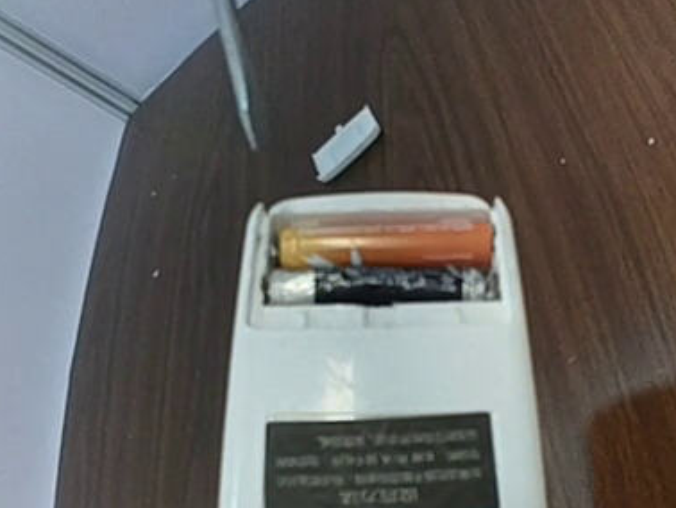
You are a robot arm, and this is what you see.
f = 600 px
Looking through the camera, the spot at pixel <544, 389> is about 0.219m away.
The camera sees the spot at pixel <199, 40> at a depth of 0.746m.
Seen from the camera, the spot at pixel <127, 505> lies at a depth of 0.391m.
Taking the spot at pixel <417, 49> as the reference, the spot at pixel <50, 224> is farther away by 0.275m.
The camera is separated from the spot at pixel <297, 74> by 0.470m.
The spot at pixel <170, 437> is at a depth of 0.386m.
